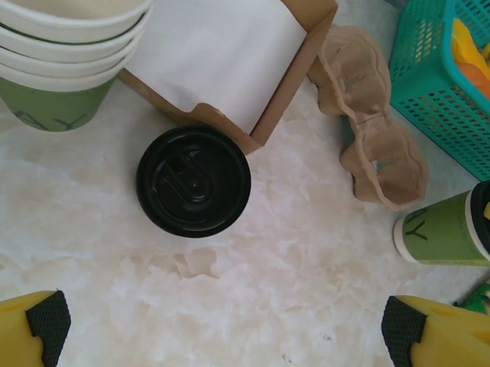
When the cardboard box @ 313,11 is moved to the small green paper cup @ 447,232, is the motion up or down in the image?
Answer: Down.
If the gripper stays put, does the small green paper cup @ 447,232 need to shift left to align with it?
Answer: Yes.
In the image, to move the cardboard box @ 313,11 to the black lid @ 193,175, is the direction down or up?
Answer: Down.
